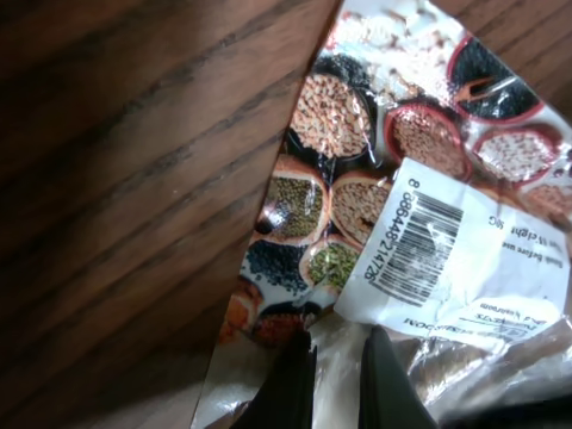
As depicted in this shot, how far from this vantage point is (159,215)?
66mm

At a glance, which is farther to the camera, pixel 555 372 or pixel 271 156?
pixel 555 372

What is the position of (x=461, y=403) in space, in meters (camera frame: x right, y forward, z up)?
(0.050, 0.106, -0.054)

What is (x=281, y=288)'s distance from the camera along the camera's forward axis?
0.275 ft

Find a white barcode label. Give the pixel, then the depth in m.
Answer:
(428,243), 0.088 m

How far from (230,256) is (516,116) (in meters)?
0.079

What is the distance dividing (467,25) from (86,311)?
9.5 cm

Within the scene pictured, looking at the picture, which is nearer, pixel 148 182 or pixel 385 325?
pixel 148 182

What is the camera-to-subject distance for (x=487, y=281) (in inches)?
3.73

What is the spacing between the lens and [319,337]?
0.291 ft

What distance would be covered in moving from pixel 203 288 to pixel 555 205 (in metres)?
0.100

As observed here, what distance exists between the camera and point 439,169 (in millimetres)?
88

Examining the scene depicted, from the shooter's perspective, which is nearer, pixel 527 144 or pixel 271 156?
pixel 271 156

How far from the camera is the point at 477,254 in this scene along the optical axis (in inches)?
3.65

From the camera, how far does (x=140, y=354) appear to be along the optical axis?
0.247 ft

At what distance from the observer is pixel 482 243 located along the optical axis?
3.65 inches

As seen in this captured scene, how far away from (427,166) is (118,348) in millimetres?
73

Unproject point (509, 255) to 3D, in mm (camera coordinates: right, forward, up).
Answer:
(58, 96, -11)
